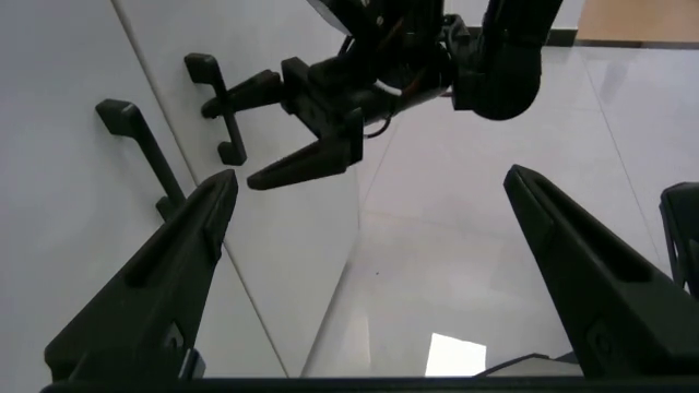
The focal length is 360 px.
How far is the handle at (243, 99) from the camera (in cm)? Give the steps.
Actual size ≈ 7.5 cm
Edge pixels: (202, 113), (282, 87)
Size in the image = √((282 - 202)² + (113 - 87)²) = 84 px
Depth = focal length · actual size / size in the image = 360 · 7.5 / 84 = 32.1 cm
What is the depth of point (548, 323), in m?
0.80
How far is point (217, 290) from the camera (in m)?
0.38
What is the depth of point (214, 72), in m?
0.30
